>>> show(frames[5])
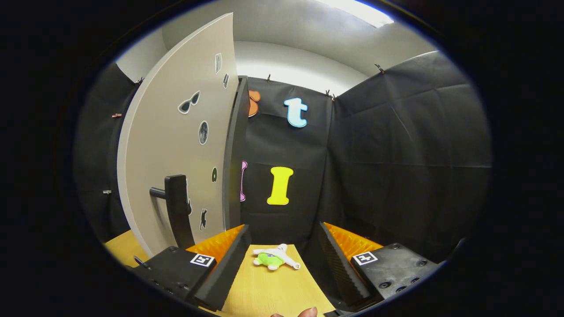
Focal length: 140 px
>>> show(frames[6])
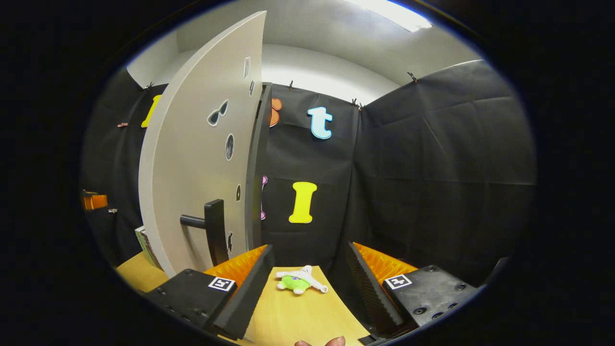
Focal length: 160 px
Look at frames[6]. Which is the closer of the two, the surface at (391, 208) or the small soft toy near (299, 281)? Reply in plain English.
From the camera's viewpoint, the closer of the surface at (391, 208) and the small soft toy near (299, 281) is the small soft toy near (299, 281).
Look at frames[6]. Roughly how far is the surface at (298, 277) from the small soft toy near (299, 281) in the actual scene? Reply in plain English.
Between the surface at (298, 277) and the small soft toy near (299, 281), the distance is 1.2 centimeters.
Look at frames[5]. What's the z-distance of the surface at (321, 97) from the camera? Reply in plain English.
The distance between the lens and the surface at (321, 97) is 50.7 centimeters.
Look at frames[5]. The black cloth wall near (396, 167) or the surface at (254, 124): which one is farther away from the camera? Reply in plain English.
For the black cloth wall near (396, 167) versus the surface at (254, 124), the deeper object is the surface at (254, 124).
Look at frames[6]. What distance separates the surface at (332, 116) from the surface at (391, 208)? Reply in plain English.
The distance of the surface at (332, 116) from the surface at (391, 208) is about 37.6 centimeters.
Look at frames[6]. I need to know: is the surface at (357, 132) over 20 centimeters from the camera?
Yep.
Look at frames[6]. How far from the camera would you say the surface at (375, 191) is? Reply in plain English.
Along the camera's viewing axis, the surface at (375, 191) is 39.6 centimeters out.
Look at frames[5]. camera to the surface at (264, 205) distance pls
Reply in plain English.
Seen from the camera, the surface at (264, 205) lies at a depth of 42.3 centimeters.
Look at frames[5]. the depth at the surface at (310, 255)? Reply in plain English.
In camera coordinates, the surface at (310, 255) has a depth of 43.1 centimeters.
